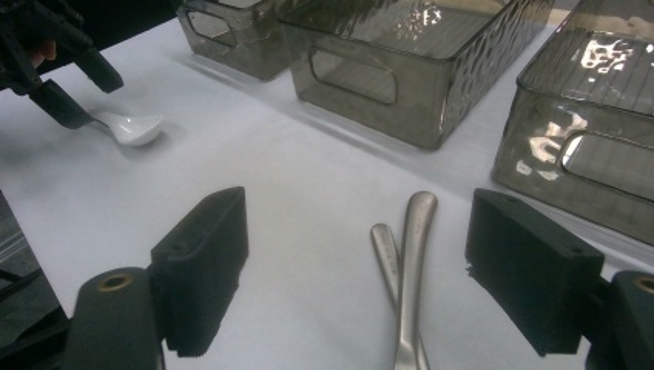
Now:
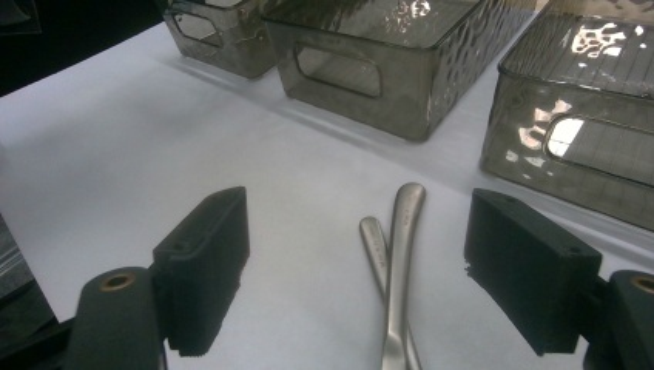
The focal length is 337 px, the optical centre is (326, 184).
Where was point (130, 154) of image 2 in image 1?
[140, 151]
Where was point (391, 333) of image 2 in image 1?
[402, 342]
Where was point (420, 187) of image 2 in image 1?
[432, 196]
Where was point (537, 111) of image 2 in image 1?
[553, 126]
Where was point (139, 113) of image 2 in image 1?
[149, 109]
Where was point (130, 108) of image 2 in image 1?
[140, 104]
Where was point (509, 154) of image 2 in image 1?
[522, 167]
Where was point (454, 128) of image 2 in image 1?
[465, 138]
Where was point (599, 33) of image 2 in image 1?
[610, 49]
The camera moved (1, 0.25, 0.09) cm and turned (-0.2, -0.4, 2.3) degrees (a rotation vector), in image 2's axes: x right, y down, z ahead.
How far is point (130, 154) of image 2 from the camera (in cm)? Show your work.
Same point in image 1: (140, 151)
Lens distortion: small
Without the rotation = (140, 151) rotated by (0.2, 0.4, -2.3) degrees = (142, 157)
Parallax in x = 142 - 130 = 12 px
Pixels from centre = 142 - 326 = -184 px
Depth = (focal length * move right - pixels from centre * move ahead) / parallax = (337 * 1 - (-184) * 0.09) / 12 = (337 - (-16.56)) / 12 = 353.56 / 12 = 29.5 cm
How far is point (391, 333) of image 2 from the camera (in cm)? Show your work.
Same point in image 1: (402, 342)
Lens distortion: small
Without the rotation = (402, 342) rotated by (0.2, 0.4, -2.3) degrees = (411, 338)
Parallax in x = 411 - 391 = 20 px
Pixels from centre = 411 - 326 = 85 px
Depth = (focal length * move right - pixels from centre * move ahead) / parallax = (337 * 1 - 85 * 0.09) / 20 = (337 - 7.65) / 20 = 329.35 / 20 = 16.5 cm
